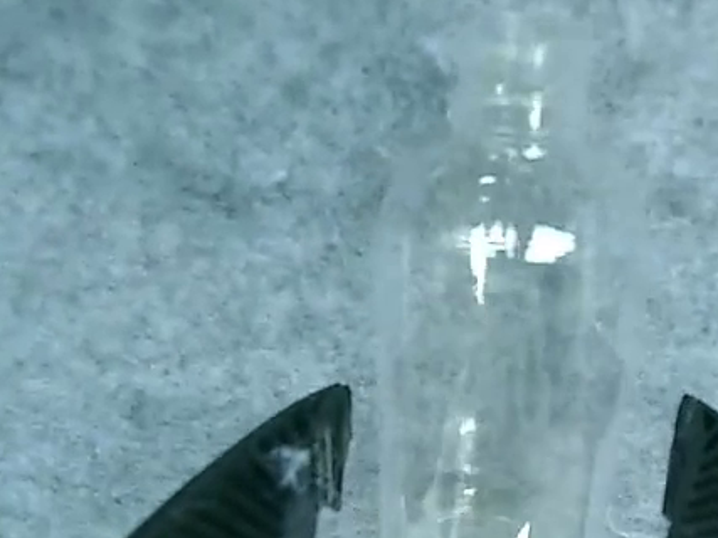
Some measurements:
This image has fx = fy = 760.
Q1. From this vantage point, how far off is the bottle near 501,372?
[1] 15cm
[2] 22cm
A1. 1

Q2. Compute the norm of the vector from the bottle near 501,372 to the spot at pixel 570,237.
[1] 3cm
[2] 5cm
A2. 1

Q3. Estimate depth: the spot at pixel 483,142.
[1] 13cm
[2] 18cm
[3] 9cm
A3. 1

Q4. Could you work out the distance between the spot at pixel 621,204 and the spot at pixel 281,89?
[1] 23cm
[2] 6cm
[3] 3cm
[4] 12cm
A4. 2

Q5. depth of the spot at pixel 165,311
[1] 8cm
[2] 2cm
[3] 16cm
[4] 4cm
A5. 3

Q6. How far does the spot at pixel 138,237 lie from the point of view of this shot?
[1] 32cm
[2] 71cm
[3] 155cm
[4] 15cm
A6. 4

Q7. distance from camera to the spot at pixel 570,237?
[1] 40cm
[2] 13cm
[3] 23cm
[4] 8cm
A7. 2

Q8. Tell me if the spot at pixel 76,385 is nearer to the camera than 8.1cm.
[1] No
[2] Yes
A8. 1

